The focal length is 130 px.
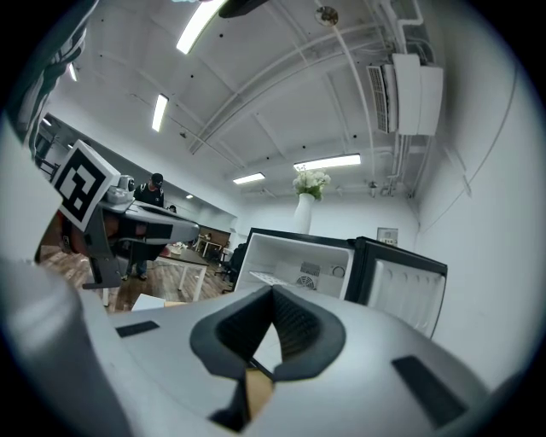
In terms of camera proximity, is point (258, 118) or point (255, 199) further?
point (255, 199)

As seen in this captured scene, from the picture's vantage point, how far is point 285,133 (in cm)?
240.2

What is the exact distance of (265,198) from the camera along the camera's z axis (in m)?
4.808

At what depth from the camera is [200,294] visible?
6.716 ft

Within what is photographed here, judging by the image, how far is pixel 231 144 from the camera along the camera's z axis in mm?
3086

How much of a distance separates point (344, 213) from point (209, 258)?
5.100m

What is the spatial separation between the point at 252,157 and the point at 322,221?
2627 millimetres

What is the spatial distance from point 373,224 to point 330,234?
3.391ft

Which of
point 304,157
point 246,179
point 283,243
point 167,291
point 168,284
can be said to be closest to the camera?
point 283,243

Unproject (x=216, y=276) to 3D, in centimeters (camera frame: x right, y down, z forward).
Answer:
(-160.0, 154.3, 320.7)

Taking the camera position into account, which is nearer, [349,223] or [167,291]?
[167,291]

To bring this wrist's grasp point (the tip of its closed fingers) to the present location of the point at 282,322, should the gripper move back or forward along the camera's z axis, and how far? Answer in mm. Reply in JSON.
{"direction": "back", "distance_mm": 21}

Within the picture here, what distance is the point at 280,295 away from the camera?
3.65 inches

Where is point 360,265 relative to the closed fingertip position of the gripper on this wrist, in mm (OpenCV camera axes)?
(176, 36, 112)

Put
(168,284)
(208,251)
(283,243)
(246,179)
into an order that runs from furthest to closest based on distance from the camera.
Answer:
(208,251) → (246,179) → (168,284) → (283,243)

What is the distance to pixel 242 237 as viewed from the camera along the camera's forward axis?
4820 millimetres

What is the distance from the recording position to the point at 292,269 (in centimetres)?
57.7

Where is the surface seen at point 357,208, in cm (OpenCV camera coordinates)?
(205.7, -30.1, 285.5)

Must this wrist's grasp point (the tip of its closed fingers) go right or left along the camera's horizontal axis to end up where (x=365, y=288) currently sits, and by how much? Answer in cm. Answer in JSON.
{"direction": "right", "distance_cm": 18.1}

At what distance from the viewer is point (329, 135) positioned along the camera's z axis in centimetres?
211.0

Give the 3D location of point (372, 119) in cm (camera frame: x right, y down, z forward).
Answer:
(155.3, -161.7, 142.8)

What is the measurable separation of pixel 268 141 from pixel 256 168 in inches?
39.60

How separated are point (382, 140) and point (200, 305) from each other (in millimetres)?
2927

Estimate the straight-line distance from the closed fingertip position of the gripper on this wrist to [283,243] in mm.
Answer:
363

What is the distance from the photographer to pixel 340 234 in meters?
2.879

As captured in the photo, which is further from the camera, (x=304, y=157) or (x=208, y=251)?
(x=208, y=251)

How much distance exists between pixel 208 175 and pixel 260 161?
207.7 cm
